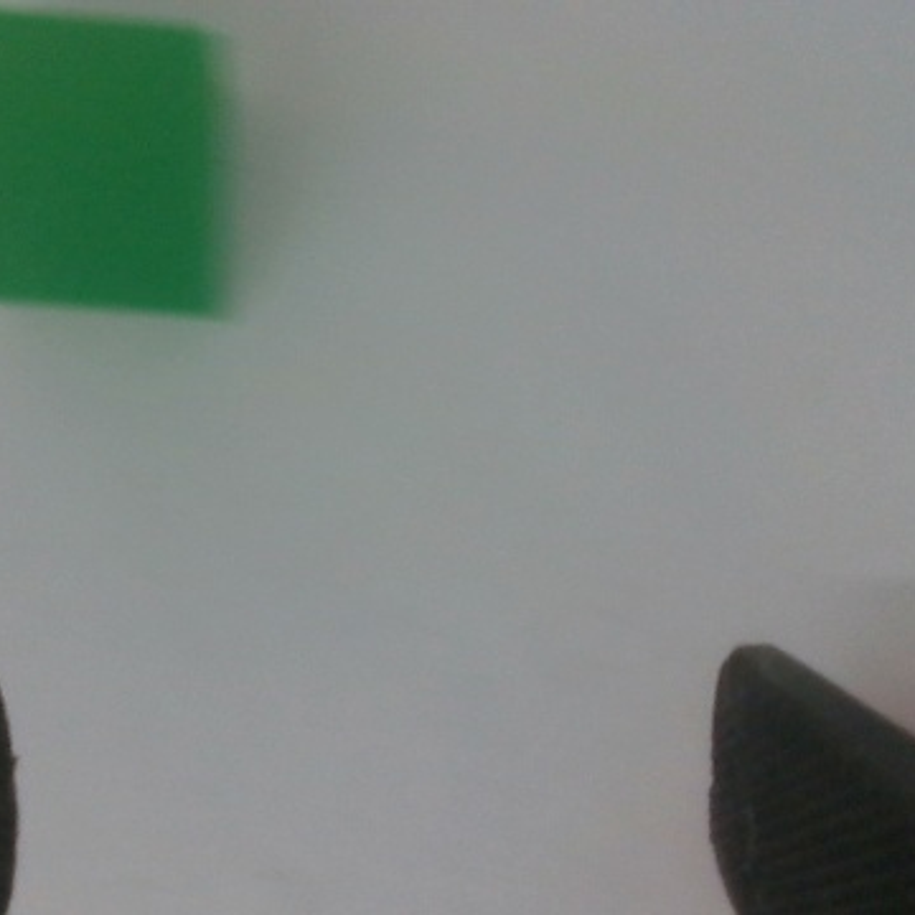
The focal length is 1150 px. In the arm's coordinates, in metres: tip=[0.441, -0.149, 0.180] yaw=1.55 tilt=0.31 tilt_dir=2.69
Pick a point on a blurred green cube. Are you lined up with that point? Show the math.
Blurred green cube: pixel (85, 161)
Spot straight below the gripper: (272, 540)
Gap right in the image ~ -0.035 m
Gap up in the image ~ 0.077 m
Image right, in the arm's axes = (cos(yaw), sin(yaw)) = (cos(1.55), sin(1.55)) = (0.021, 1.000)
Image up, in the arm's axes = (-sin(yaw), cos(yaw)) = (-1.000, 0.021)
Move = gap right * image right + gap up * image up = -0.035 * (0.021, 1.000) + 0.077 * (-1.000, 0.021) = (-0.078, -0.033) m
New position = tip + move = (0.441, -0.149) + (-0.078, -0.033) = (0.363, -0.182) m
Length of the move = sqrt((-0.078)**2 + (-0.033)**2) = 0.085 m
Lined up (within 0.02 m)? 0.085 >= 0.02, so no
